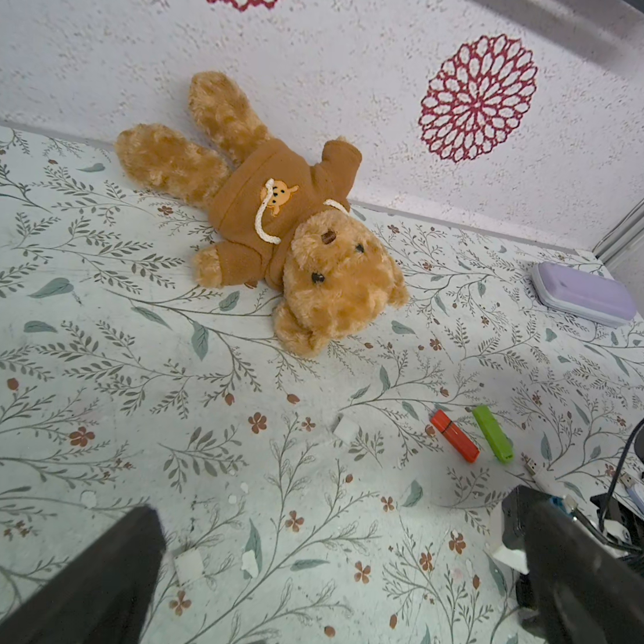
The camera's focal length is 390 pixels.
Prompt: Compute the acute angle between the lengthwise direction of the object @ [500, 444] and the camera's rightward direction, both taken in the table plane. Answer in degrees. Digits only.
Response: 69

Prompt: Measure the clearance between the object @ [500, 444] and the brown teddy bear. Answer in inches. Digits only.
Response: 5.1

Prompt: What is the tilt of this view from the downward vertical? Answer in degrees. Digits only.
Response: 41

